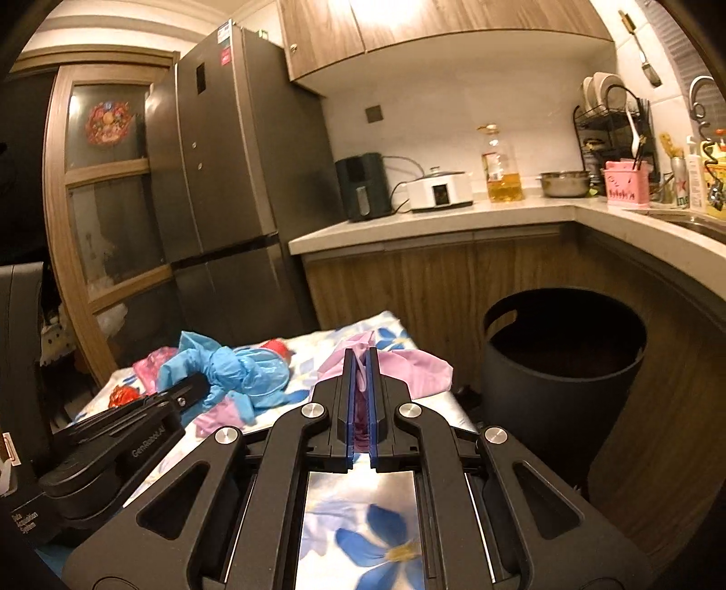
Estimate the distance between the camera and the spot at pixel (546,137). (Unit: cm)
96.5 cm or so.
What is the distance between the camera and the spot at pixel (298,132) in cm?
Maybe 106.9 cm.
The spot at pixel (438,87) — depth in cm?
106.8 cm or so.
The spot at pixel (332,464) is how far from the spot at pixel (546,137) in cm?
approx 150.5 cm
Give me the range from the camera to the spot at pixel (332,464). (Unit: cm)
Around 6.8 cm.
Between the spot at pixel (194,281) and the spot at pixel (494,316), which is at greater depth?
The spot at pixel (194,281), it's more distant.
